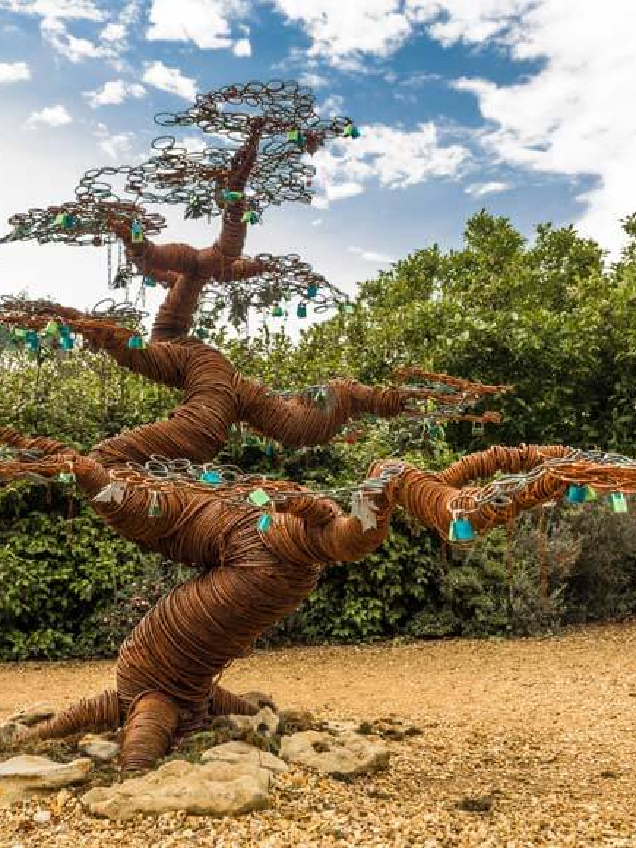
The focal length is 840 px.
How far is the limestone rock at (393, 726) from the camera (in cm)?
378.9
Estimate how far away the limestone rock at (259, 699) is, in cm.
388.5
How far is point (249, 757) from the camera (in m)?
3.035
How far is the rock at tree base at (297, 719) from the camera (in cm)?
368.0
